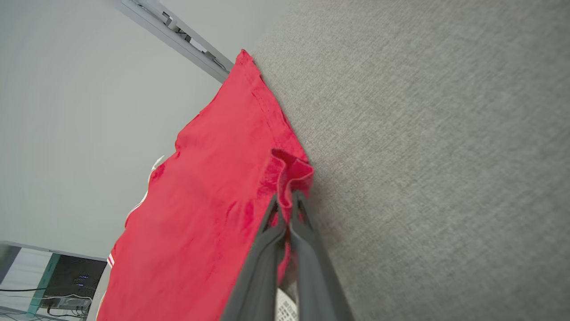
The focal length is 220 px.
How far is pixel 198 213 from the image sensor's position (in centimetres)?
19.2

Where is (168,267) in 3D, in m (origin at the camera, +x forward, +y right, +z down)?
(0.186, -0.098, 0.092)

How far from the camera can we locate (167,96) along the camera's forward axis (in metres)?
0.62

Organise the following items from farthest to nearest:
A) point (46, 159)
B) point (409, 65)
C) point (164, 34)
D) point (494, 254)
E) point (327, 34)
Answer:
point (46, 159) → point (164, 34) → point (327, 34) → point (409, 65) → point (494, 254)

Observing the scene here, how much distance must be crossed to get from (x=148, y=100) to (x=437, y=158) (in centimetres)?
71.1

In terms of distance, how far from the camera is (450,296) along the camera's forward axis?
0.214 feet

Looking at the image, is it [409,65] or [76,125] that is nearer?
[409,65]

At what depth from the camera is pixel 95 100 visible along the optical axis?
1.896 ft

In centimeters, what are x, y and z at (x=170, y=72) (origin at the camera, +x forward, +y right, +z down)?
(58.8, -30.4, -23.7)

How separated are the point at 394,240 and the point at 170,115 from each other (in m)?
0.71

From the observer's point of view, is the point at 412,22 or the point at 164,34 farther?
the point at 164,34

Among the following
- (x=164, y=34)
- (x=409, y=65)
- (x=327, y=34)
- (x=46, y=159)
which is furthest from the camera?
(x=46, y=159)

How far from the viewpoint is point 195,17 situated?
53.1cm

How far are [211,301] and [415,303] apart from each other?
11.2 cm

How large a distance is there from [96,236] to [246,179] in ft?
3.40

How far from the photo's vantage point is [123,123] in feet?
2.08

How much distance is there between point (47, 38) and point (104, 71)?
0.406 ft

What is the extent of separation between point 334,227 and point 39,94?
0.80 meters

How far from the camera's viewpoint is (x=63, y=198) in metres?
0.72

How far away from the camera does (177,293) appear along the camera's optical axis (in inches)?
6.33

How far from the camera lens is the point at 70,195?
721 mm

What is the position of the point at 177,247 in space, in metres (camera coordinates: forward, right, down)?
(0.190, -0.091, 0.076)
